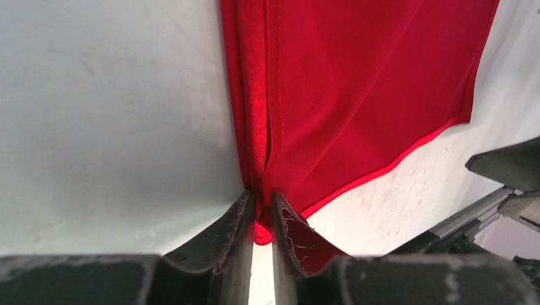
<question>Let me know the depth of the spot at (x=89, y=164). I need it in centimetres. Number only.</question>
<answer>9.8</answer>
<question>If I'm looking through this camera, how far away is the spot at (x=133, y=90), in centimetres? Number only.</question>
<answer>9.8</answer>
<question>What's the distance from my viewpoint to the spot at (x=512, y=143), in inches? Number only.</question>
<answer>19.2</answer>
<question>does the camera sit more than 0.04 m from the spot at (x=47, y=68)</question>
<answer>Yes.</answer>
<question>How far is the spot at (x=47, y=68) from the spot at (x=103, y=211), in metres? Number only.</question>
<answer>0.050</answer>
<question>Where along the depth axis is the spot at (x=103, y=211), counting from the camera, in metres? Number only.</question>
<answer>0.107</answer>
